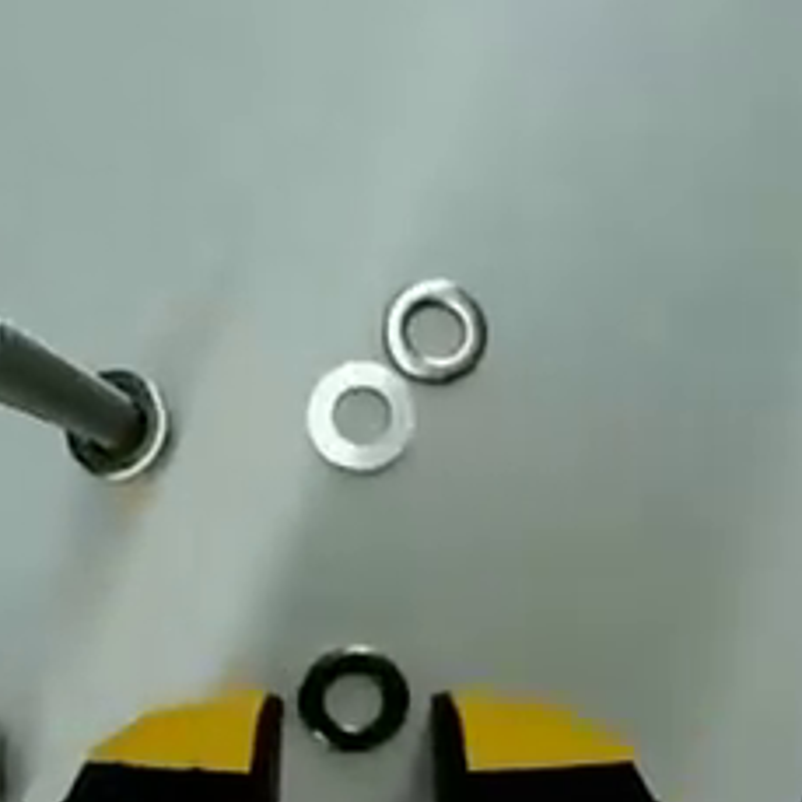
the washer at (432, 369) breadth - 0.02 m
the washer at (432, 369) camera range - 0.14 m
